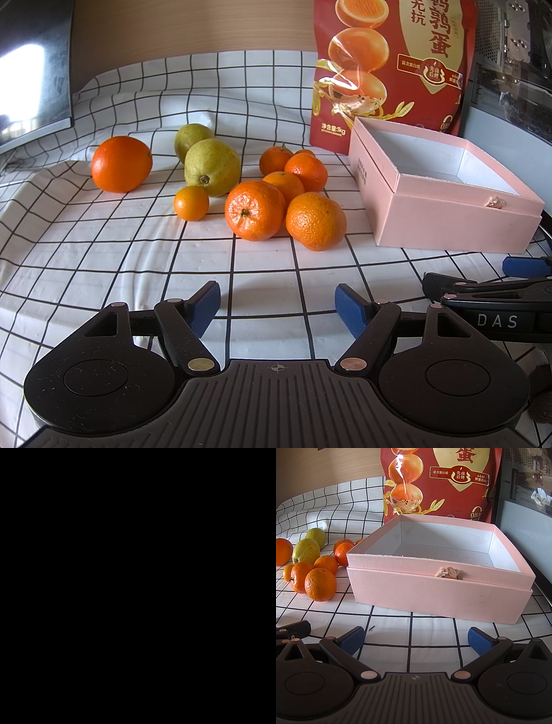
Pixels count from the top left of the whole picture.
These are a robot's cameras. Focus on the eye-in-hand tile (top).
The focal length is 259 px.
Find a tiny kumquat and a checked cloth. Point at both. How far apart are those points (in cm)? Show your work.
Tiny kumquat: pixel (190, 202), depth ≈ 21.6 cm
Checked cloth: pixel (103, 262), depth ≈ 18.3 cm
Offset in the image plane ≈ 8.9 cm
Depth offset = 21.6 − 18.3 = 3.3 cm
Distance = √(offset in the image plane² + depth offset²) = √(8.9² + 3.3²) = 9.5 cm
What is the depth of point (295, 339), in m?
0.140
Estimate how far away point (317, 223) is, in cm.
18.0
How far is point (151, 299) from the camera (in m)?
0.158
